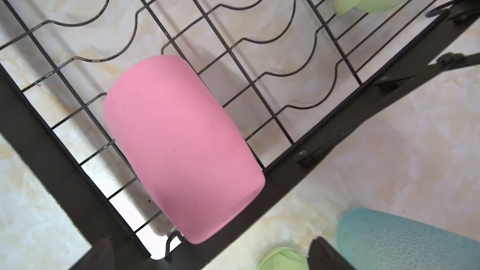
[request] If the blue cup at <410, 263> were nudged slightly to the left in the image, would the gap between it and the pink cup at <182, 149> in the photo shrink?
[reply] Yes.
[request] Suppose the camera faces due south. Is the pink cup at <182, 149> on the west or east side of the blue cup at <410, 263>?
[reply] East.
[request] If the robot must leave behind whichever item appears nearer the bottom of the photo, which of the blue cup at <410, 263> or the pink cup at <182, 149> does it take?
[reply] The pink cup.
